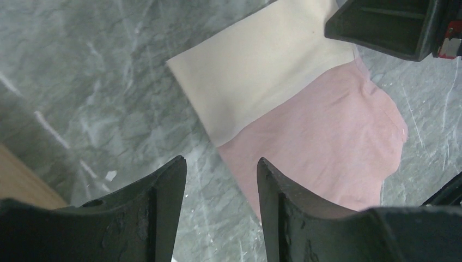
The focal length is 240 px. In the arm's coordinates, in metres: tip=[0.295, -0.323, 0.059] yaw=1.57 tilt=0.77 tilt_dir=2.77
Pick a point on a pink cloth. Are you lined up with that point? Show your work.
Pink cloth: pixel (331, 136)
Spot straight below the gripper: (204, 144)
Offset right in the picture ≈ 0.125 m
Offset up in the picture ≈ -0.001 m
Picture right, in the arm's axes = (cos(yaw), sin(yaw)) = (cos(1.57), sin(1.57)) = (0.001, 1.000)
Picture up, in the arm's axes = (-sin(yaw), cos(yaw)) = (-1.000, 0.001)
Move = offset right × picture right + offset up × picture up = 0.125 × (0.001, 1.000) + (-0.001) × (-1.000, 0.001) = (0.001, 0.125) m
New position = tip + move = (0.295, -0.323) + (0.001, 0.125) = (0.296, -0.198) m
Length of the move = √(0.001² + 0.125²) = 0.125 m
Lined up (within 0.02 m)? 0.125 ≥ 0.02, so no
